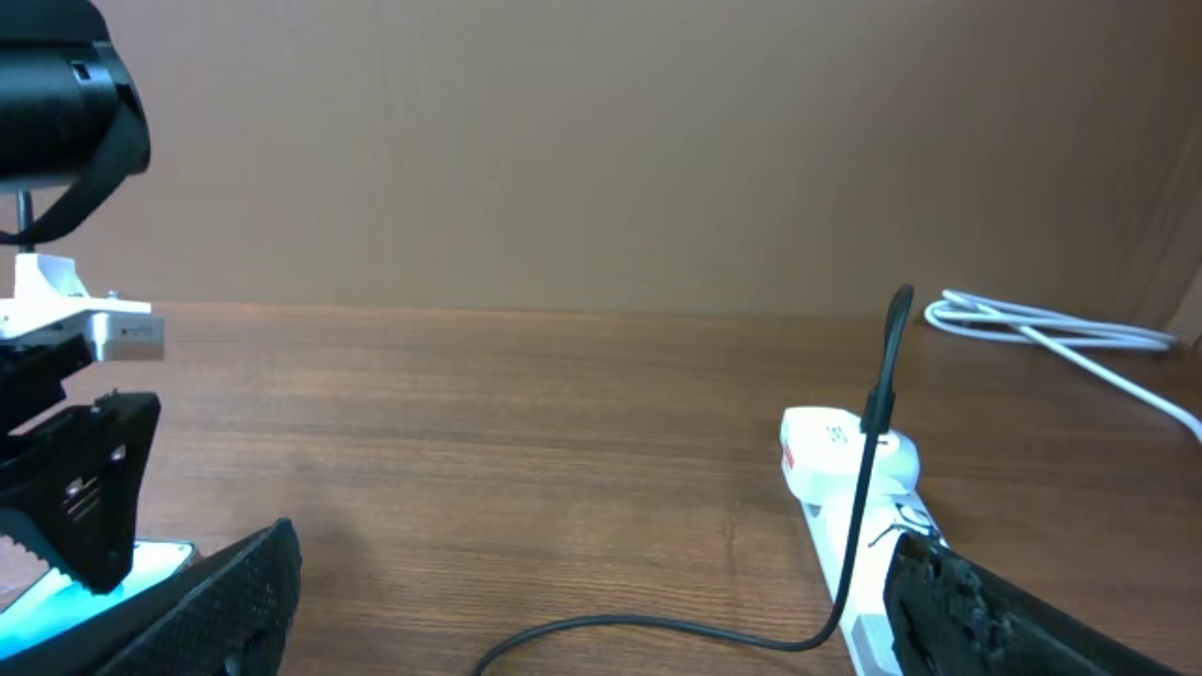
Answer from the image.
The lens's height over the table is 0.257 meters.
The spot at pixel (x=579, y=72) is 0.233 meters above the table.
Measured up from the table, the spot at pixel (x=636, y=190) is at 0.129 meters.
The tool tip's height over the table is 0.185 meters.
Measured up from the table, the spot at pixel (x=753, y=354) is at 0.000 meters.
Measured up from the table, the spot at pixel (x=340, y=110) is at 0.198 meters.
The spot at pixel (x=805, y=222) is 0.101 meters above the table.
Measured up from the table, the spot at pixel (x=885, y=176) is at 0.148 meters.
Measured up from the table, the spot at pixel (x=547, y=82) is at 0.225 meters.
